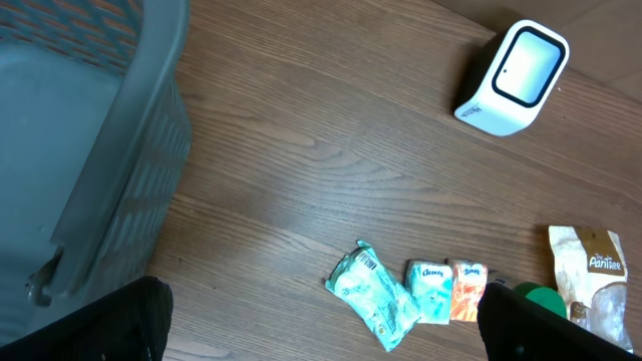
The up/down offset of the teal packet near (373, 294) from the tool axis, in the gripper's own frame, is 23 cm down.
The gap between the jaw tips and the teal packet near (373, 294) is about 33 cm.
